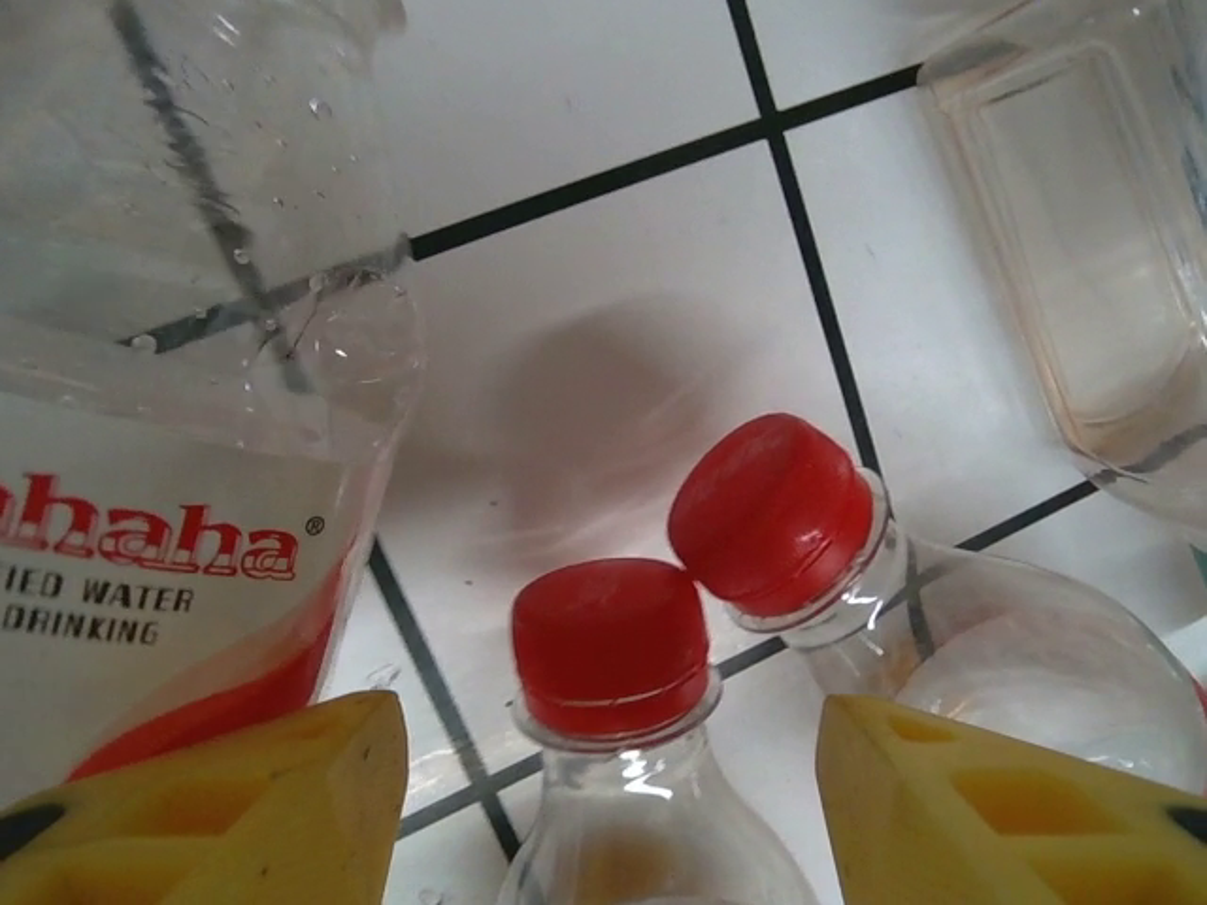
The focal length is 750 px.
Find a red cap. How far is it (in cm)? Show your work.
Pixel: (610, 636)
Edge pixels: (518, 663), (706, 631)
Size in the image = sqrt((706 - 518)^2 + (663 - 631)^2) = 191 px
Physical size: about 2.8 cm
Depth = focal length * physical size / size in the image = 750 * 2.8 / 191 = 11.0 cm
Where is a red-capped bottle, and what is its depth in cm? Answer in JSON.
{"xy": [777, 517], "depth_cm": 10.5}
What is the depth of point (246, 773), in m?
0.071
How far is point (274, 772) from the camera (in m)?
0.070
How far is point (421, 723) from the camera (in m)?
0.142
